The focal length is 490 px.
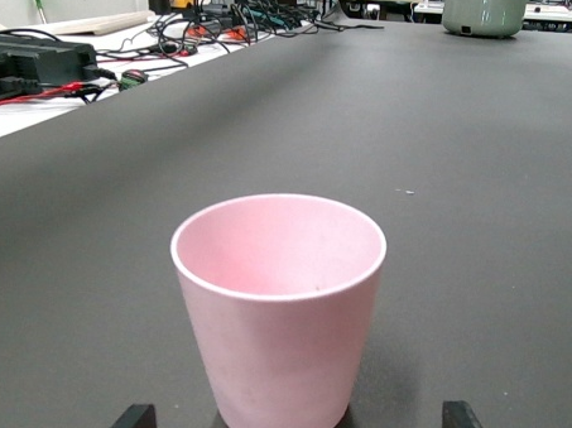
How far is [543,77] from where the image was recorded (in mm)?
902

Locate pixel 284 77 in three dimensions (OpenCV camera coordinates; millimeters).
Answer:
(0, -229, 850)

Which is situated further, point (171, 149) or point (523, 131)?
point (523, 131)

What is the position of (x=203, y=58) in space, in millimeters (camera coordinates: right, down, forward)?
(-166, -319, 1057)

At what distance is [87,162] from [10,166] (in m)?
0.07

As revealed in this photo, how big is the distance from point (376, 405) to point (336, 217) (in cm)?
8.5

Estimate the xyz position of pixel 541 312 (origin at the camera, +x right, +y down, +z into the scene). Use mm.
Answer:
(146, 56, 263)

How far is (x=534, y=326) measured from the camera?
25.2cm

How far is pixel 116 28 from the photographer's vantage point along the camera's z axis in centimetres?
143.2

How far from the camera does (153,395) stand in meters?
0.22

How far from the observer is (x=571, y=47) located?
4.302 feet

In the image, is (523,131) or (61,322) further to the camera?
(523,131)

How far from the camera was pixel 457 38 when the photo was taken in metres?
1.42

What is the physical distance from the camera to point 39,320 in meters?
0.27

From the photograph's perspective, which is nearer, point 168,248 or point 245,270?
point 245,270

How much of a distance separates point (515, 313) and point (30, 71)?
70.0 cm

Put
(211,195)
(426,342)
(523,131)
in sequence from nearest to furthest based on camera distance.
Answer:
1. (426,342)
2. (211,195)
3. (523,131)

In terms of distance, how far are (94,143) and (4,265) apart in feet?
0.79

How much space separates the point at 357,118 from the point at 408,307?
400 millimetres

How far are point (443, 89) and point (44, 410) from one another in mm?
746

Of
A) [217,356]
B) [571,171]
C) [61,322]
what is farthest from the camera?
[571,171]

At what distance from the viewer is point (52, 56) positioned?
725 millimetres

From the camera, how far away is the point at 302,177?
44.7cm
